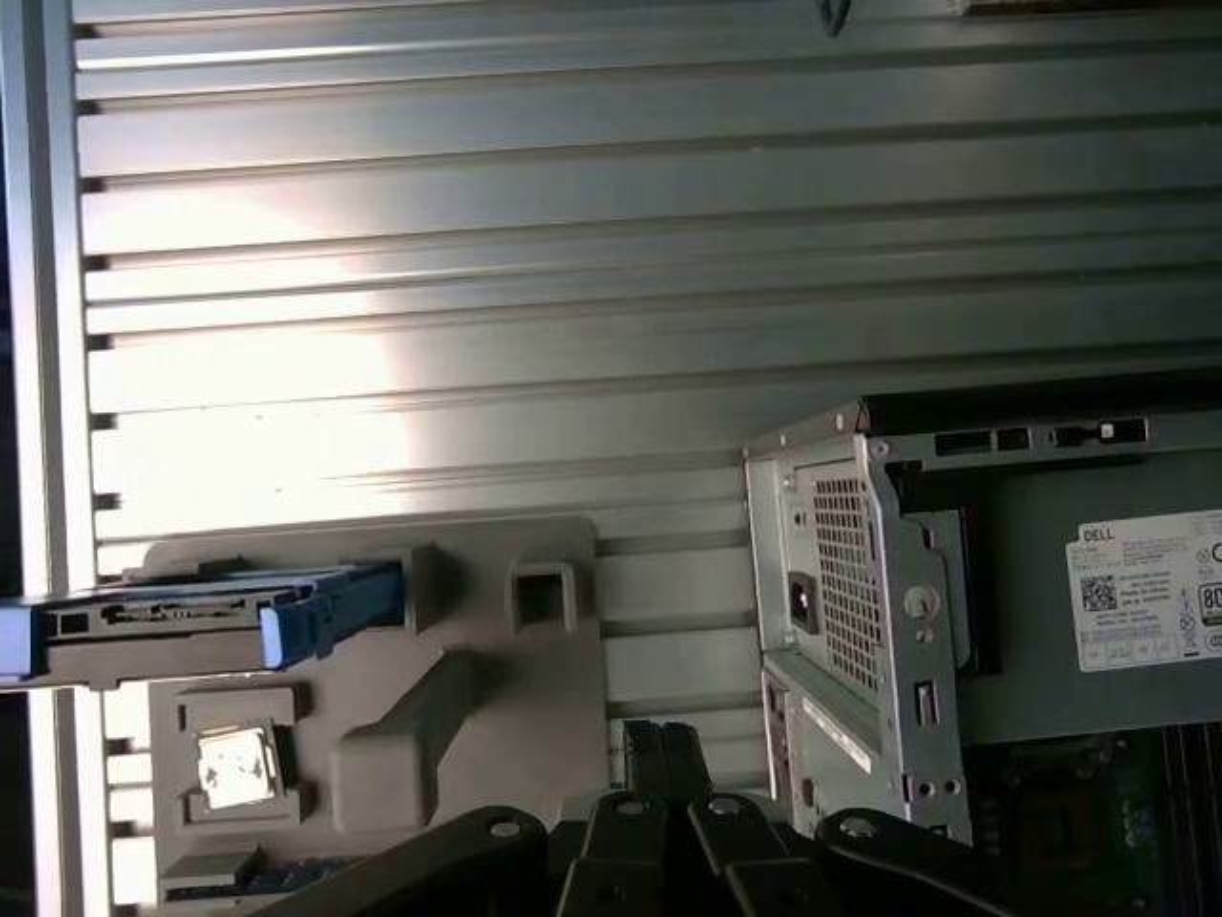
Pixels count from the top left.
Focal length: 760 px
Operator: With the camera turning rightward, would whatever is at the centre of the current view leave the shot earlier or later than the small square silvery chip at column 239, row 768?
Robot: later
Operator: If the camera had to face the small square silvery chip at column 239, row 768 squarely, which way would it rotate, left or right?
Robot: left
